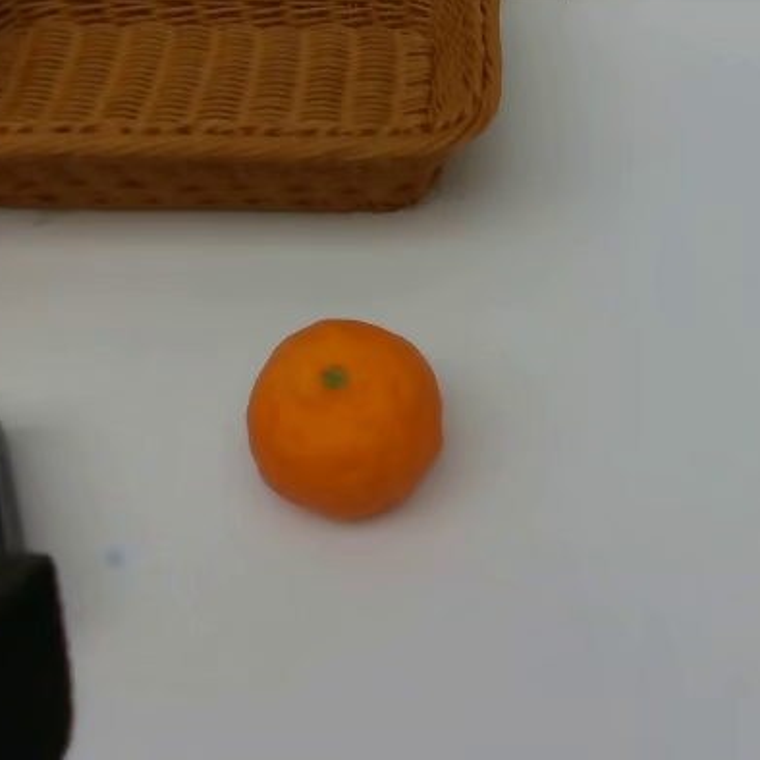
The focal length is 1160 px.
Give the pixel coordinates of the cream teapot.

This image doesn't seem to have a cream teapot in it.

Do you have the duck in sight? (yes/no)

no

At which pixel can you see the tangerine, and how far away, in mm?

(344, 419), 402 mm

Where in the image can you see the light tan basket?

(178, 162)

